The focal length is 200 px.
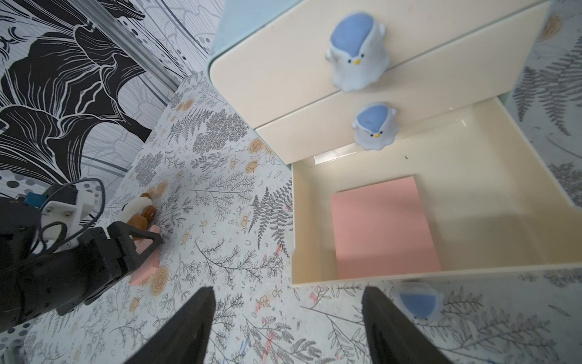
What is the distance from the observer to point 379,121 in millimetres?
133

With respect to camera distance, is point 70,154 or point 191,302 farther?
point 70,154

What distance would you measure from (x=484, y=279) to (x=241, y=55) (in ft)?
0.698

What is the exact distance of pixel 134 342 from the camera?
0.913 feet

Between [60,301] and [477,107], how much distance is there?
0.449 meters

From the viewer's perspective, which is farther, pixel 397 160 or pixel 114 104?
pixel 114 104

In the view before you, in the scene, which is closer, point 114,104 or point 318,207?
point 318,207

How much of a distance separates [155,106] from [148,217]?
44.0cm

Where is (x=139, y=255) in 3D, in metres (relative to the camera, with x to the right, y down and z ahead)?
(-0.204, 0.094, 0.281)

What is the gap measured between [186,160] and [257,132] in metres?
0.317

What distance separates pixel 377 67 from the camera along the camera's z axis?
0.325 feet

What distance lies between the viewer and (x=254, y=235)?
10.13 inches

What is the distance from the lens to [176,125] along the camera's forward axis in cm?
51.8

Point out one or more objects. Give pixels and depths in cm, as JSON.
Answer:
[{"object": "open bottom drawer", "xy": [491, 202], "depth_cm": 16.1}]

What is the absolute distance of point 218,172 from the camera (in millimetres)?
350

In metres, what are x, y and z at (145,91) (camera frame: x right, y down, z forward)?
(-0.444, -0.261, 0.631)

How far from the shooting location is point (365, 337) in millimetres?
164

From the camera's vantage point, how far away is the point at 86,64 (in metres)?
0.521
